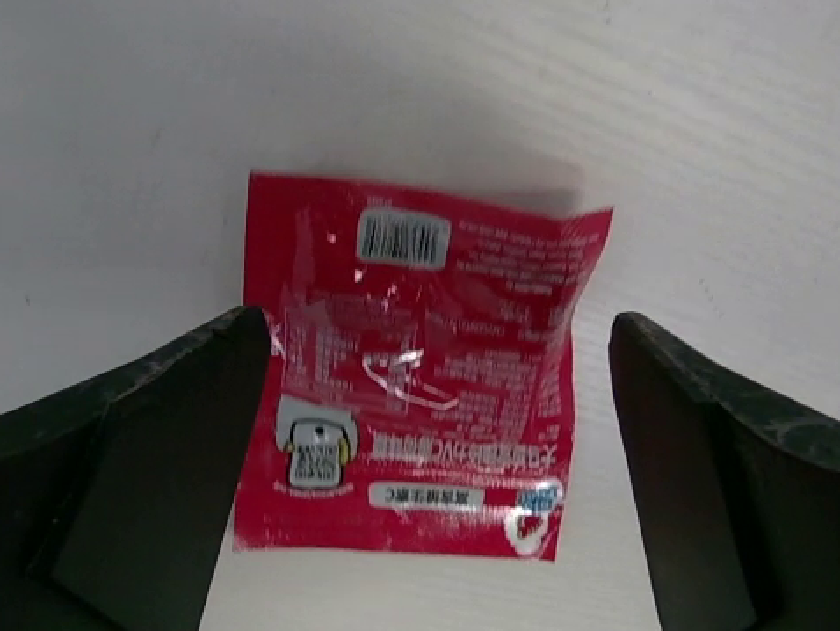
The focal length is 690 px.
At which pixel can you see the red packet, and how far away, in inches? <420, 357>, 7 in
